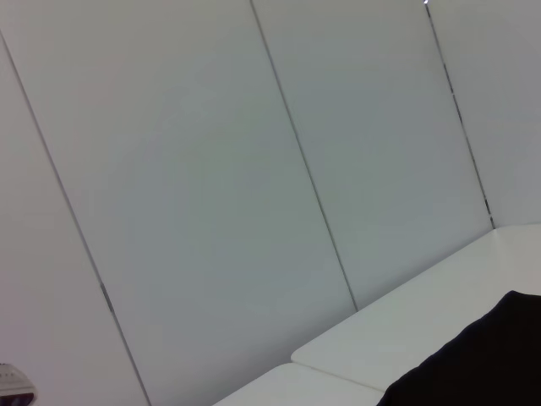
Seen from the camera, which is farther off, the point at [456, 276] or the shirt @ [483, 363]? the point at [456, 276]
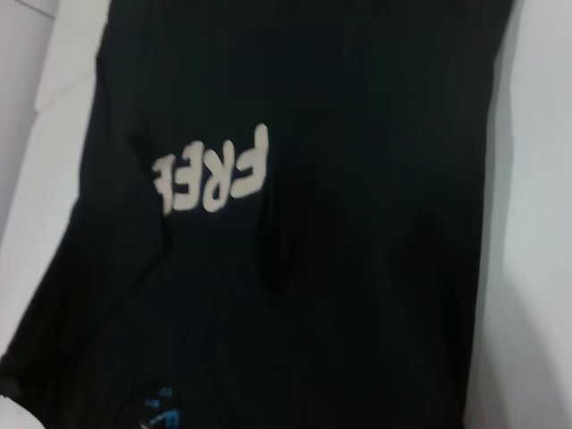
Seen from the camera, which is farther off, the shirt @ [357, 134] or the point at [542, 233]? the shirt @ [357, 134]
